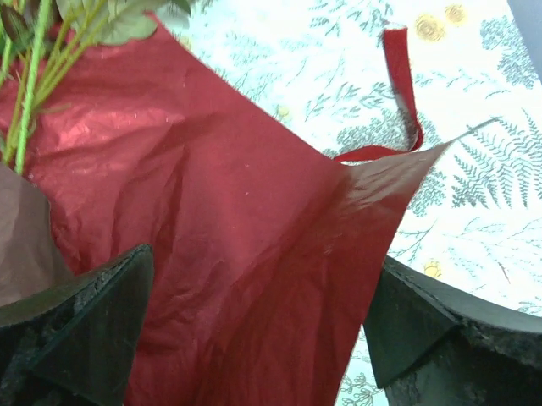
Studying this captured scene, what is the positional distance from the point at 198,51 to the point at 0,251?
0.23 metres

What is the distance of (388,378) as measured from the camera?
111 mm

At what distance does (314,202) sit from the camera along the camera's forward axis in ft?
1.02

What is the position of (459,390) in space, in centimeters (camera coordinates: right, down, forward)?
(3.7, 3.7, 7.3)

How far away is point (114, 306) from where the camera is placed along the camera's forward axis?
10.7 centimetres

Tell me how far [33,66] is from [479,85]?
408 mm

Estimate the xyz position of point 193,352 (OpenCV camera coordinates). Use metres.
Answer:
(-0.057, 0.110, 0.264)

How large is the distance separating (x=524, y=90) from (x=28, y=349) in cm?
47.9

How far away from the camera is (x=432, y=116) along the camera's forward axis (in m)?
0.36

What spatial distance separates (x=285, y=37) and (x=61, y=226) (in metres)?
0.26

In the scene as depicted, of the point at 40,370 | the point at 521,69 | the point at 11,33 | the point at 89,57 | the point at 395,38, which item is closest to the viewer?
the point at 40,370

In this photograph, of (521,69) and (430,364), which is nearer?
(430,364)

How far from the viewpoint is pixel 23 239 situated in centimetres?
23.1

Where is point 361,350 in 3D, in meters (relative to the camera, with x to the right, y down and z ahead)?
(0.073, 0.120, 0.299)

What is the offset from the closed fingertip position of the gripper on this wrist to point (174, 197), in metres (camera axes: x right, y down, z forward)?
(-0.070, -0.024, 0.144)

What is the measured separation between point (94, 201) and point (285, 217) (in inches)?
6.01

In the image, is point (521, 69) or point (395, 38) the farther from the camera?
point (521, 69)

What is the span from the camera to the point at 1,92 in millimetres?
269

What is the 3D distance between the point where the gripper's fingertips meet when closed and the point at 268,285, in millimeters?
130

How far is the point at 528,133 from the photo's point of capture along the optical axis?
0.39m

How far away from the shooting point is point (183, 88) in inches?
12.40

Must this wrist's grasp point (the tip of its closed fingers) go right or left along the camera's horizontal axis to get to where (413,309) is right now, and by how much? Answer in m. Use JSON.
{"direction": "right", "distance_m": 0.044}

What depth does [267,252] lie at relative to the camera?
0.966ft

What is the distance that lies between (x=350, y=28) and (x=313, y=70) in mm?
65

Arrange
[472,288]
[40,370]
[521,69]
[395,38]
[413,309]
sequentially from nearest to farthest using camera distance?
[40,370] < [413,309] < [472,288] < [395,38] < [521,69]

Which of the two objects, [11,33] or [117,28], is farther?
[117,28]

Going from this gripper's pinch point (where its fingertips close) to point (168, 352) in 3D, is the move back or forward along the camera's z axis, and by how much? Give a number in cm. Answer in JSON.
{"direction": "forward", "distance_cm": 11.3}
